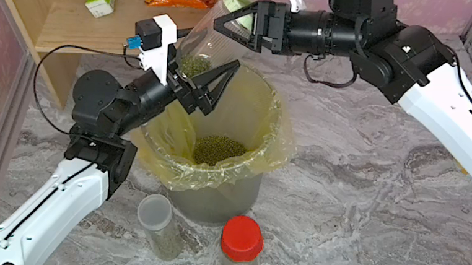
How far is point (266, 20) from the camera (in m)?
0.580
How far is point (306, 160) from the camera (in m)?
0.999
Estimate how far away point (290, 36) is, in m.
0.598
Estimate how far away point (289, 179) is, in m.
0.971
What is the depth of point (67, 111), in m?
1.088
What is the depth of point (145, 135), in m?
0.720
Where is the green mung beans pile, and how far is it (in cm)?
(207, 149), 97.3 cm
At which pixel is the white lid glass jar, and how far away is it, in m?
(155, 210), 0.744 m
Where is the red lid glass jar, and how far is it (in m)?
(242, 238), 0.761 m
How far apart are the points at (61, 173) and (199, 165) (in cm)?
20.3
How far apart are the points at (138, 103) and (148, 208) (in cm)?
20.8
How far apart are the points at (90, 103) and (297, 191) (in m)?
0.538
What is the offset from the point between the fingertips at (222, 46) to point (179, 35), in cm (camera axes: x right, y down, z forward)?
-6.4, -1.6, 0.5
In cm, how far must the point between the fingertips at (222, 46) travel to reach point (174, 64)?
8.0
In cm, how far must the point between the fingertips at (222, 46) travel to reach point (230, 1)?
8.6
